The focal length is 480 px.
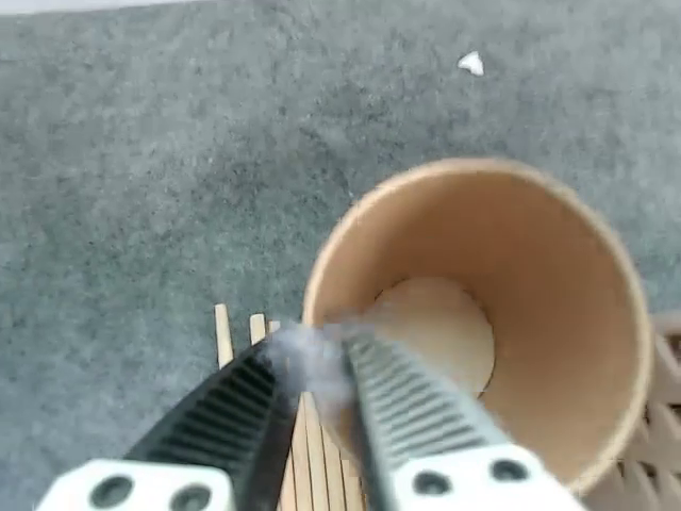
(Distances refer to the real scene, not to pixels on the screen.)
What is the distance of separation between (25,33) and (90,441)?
0.20 metres

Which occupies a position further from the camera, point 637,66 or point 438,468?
point 637,66

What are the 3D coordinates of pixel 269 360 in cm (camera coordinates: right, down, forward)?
(-1.7, 2.5, 11.5)

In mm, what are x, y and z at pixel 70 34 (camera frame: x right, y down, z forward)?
(-131, -106, 233)

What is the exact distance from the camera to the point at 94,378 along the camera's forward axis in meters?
0.20

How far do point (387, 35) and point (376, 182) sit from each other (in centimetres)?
7.2

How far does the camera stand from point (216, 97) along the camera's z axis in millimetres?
222

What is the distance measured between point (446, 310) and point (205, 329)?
9.8cm

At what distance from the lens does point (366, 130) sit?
0.21m

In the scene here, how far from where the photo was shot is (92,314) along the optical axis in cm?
20.3

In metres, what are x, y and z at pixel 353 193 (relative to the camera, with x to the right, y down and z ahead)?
(0.006, -0.026, 0.209)

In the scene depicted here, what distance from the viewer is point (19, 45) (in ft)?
0.77

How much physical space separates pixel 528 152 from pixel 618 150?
0.04 meters

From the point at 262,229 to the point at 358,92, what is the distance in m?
0.08

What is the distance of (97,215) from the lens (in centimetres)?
21.3

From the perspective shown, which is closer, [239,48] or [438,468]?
[438,468]

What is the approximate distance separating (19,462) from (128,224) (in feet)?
0.34

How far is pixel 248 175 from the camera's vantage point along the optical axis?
0.21 m

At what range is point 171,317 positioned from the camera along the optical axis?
0.658 feet

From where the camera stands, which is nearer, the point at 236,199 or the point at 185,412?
the point at 185,412

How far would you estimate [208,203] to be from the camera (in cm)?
21.1
